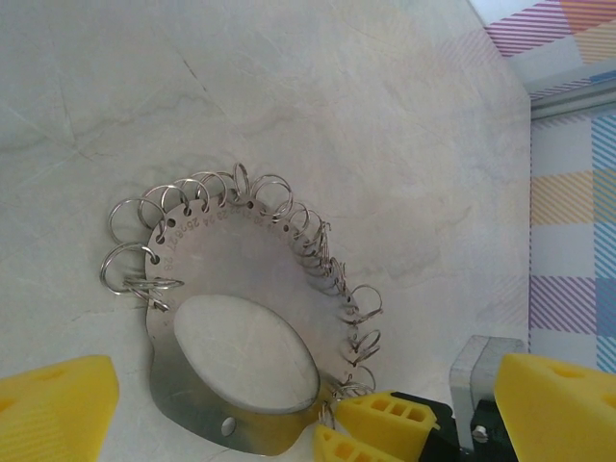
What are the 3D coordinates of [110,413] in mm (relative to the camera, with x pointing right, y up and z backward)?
(-48, -45, -93)

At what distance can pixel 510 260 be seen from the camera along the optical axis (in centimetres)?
52.3

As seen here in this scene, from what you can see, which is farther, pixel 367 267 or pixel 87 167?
pixel 367 267

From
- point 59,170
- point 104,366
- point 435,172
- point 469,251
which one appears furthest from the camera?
point 469,251

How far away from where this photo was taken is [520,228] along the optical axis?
1.831ft

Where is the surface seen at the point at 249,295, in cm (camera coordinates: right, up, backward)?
(-2.8, -3.4, -20.4)

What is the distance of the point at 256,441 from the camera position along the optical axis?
0.20 meters

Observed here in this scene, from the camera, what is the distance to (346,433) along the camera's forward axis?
0.814 feet

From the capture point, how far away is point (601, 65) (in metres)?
0.56

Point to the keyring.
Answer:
(241, 289)

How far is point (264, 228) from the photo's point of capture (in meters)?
0.21

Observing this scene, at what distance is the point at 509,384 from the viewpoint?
0.290 feet

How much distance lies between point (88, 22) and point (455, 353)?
0.40 meters

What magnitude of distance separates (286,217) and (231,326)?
0.233ft

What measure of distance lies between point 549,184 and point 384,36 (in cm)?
49.9

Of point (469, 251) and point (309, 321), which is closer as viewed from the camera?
point (309, 321)

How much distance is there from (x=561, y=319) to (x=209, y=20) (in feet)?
2.19

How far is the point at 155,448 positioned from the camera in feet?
0.54
